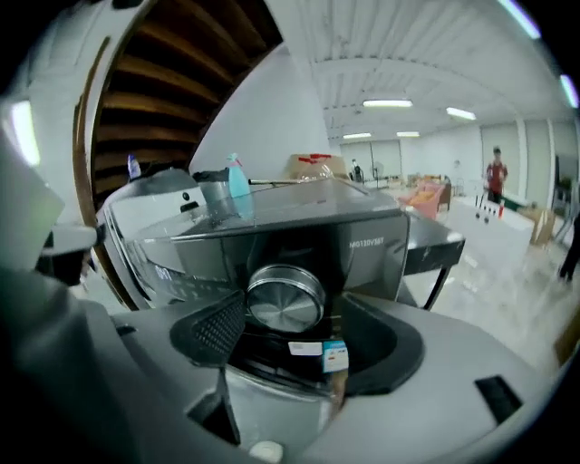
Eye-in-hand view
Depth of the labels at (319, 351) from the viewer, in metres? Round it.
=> 0.13 metres
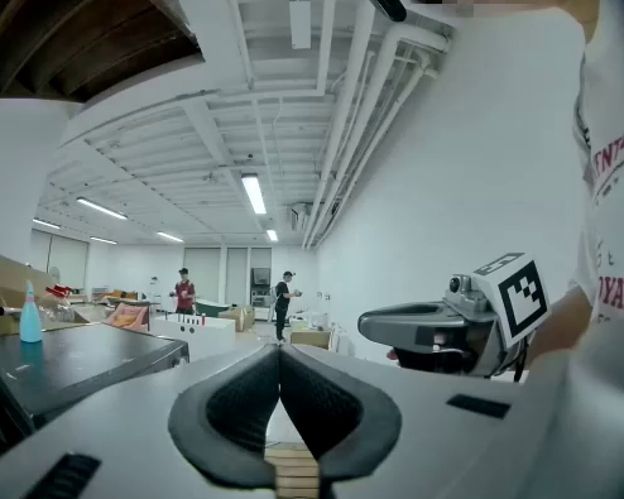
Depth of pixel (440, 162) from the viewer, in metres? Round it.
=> 1.04 metres
